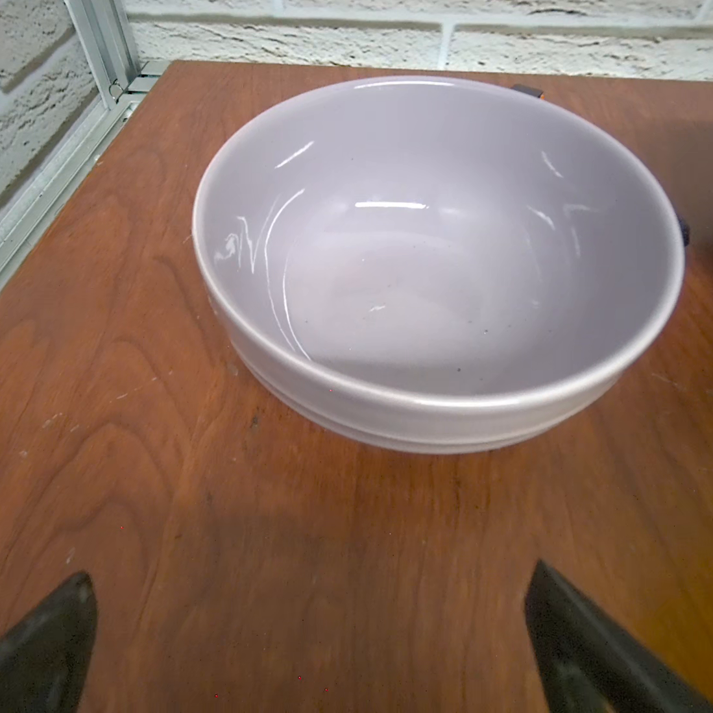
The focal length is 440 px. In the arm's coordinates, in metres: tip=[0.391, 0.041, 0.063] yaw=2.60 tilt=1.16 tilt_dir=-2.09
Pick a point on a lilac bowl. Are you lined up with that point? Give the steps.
Lilac bowl: at (436, 263)
Spot straight below the gripper: (320, 630)
Offset right in the image ~ 0.057 m
Offset up in the image ~ 0.134 m
Image right, in the arm's axes = (cos(yaw), sin(yaw)) = (cos(2.60), sin(2.60)) = (-0.857, 0.516)
Image up, in the arm's axes = (-sin(yaw), cos(yaw)) = (-0.516, -0.857)
Move = offset right * image right + offset up * image up = 0.057 * (-0.857, 0.516) + 0.134 * (-0.516, -0.857) = (-0.118, -0.085) m
Target = tip + move = (0.391, 0.041) + (-0.118, -0.085) = (0.273, -0.044) m
Length of the move = sqrt((-0.118)**2 + (-0.085)**2) = 0.145 m
Lined up (within 0.02 m)? 0.145 >= 0.02, so no
